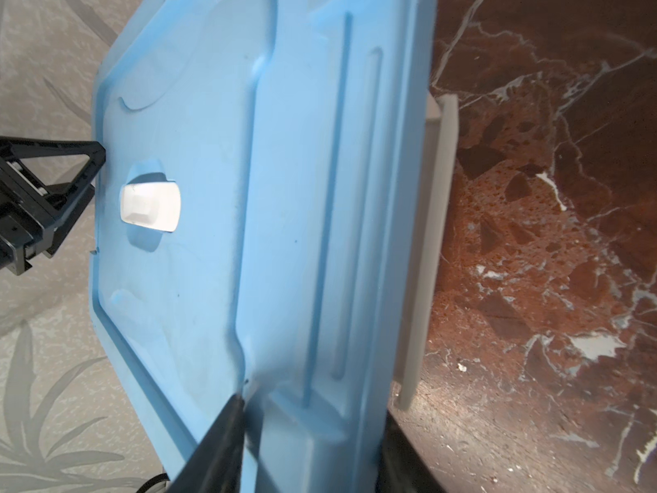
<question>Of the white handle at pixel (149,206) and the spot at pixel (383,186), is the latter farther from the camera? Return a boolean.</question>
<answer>False</answer>
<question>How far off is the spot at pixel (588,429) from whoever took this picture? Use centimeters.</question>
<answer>18.4 centimeters</answer>
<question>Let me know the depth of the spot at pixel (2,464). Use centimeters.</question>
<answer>41.3 centimeters</answer>
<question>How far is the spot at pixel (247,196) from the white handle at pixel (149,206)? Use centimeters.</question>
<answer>10.4 centimeters</answer>
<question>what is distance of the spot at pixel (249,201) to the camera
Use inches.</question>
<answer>3.9 inches</answer>
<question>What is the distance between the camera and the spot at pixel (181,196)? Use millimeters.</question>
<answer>135 millimeters</answer>
